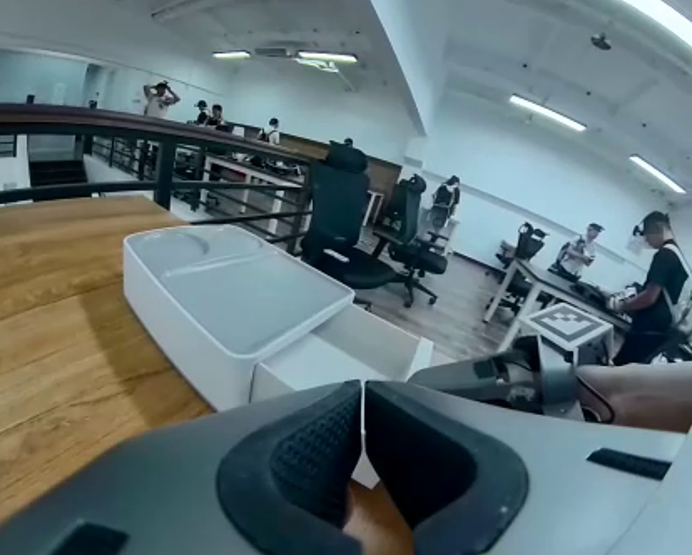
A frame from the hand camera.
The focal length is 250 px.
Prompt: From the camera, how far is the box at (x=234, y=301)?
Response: It's roughly 245 millimetres from the lens.

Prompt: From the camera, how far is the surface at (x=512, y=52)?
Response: It's roughly 2374 millimetres from the lens.

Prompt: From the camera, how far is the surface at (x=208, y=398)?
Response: It's roughly 215 millimetres from the lens.

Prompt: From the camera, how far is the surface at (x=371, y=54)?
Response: It's roughly 3539 millimetres from the lens.

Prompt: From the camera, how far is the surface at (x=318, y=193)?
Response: It's roughly 1520 millimetres from the lens.

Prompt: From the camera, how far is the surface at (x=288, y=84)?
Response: It's roughly 4744 millimetres from the lens.

